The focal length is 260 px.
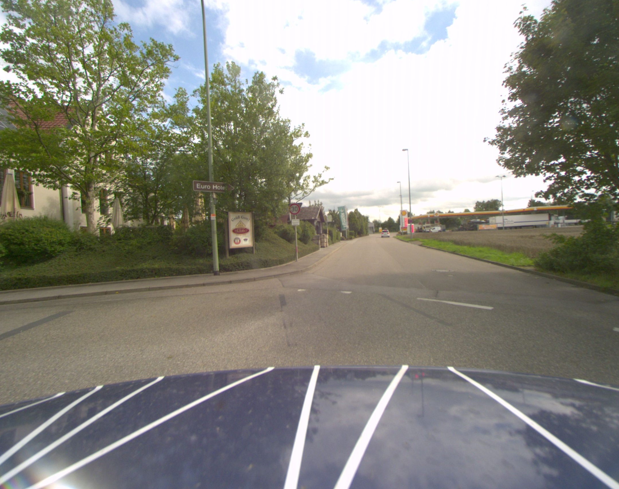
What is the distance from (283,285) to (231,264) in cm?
244

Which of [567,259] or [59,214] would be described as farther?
[59,214]

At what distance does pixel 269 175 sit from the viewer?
10.4m

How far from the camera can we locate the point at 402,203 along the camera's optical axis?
186ft

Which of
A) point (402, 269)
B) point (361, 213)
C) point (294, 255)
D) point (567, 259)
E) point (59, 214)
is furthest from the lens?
point (361, 213)

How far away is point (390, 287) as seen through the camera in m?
8.02

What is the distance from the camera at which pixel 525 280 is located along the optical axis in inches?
338

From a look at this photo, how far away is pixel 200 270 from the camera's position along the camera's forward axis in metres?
9.17

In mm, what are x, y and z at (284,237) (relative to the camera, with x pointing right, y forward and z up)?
(-1423, 15272, 442)

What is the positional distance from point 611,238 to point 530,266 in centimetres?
338

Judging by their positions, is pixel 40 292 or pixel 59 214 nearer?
pixel 40 292

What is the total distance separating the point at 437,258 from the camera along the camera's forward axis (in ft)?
50.6

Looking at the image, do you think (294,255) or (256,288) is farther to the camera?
(294,255)

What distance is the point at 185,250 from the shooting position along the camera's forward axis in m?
10.0

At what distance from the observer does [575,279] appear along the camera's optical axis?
7.42m

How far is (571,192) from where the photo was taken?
838cm

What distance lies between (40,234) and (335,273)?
991 centimetres

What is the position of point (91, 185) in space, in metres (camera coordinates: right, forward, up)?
(-10.99, 13.44, 3.01)

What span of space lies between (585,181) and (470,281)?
5.40 m

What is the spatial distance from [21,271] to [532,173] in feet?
56.1

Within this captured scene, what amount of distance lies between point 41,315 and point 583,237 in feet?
47.4

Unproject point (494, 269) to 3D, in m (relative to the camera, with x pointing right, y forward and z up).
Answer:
(7.94, 10.90, -1.06)

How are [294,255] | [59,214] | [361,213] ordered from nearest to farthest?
[294,255] < [59,214] < [361,213]
